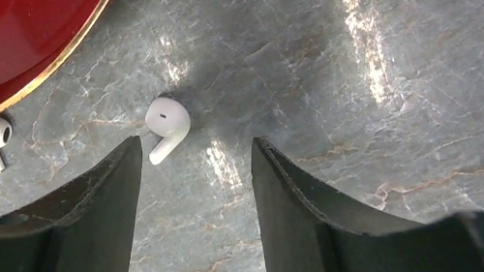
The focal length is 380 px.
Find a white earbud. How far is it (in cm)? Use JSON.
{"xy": [166, 124], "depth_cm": 15.4}
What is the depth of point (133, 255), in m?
0.187
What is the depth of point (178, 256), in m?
0.181
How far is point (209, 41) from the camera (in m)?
0.146
